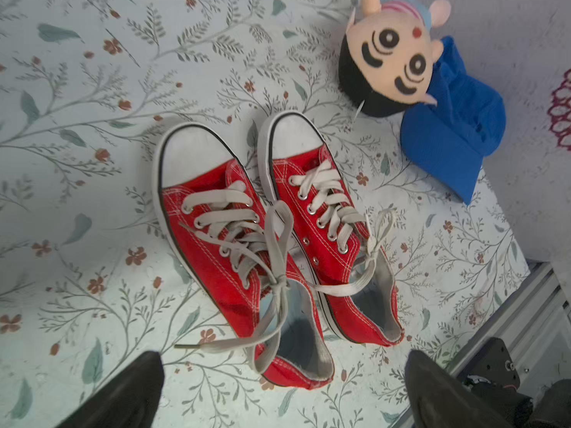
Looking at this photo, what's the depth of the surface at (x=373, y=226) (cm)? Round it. 34 cm.
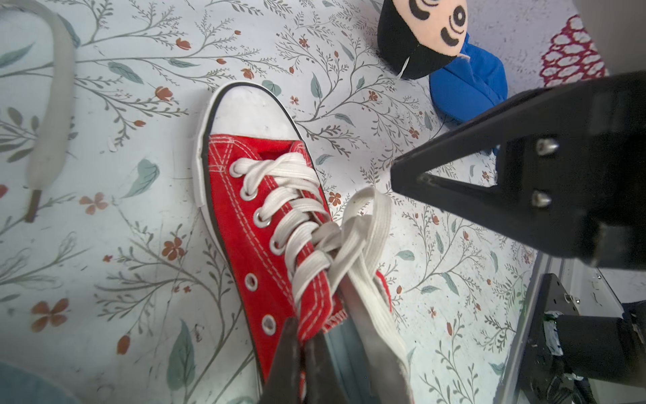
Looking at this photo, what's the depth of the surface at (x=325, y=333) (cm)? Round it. 8 cm.
